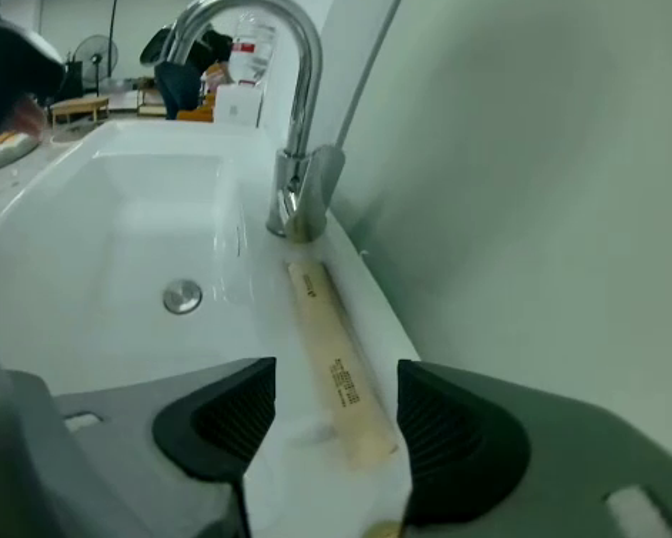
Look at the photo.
- Tell which is farther away: the point at (371, 226) or the point at (403, 281). Format: JSON
- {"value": "point at (371, 226)"}
- what is distance of the point at (271, 160) to the camera
Report lengths in centimetres. Format: JSON
- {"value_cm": 43.6}
- Give me the range from the camera to the point at (336, 314). Report lengths in centimetres. Format: JSON
- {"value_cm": 20.7}
- Quick one: depth of the point at (511, 370) (centimetres)? Format: JSON
- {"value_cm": 19.1}
- Need the closer of the point at (475, 156) and the point at (365, 418) to the camera. Format: JSON
- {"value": "point at (365, 418)"}
- I'd like to know the distance between the point at (403, 281) and the point at (475, 156). Report lengths in centimetres. Format: JSON
- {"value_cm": 21.0}
- I'm wondering how far the point at (365, 418) is from the point at (371, 226). Report lengths in centimetres. Format: JSON
- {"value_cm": 32.6}
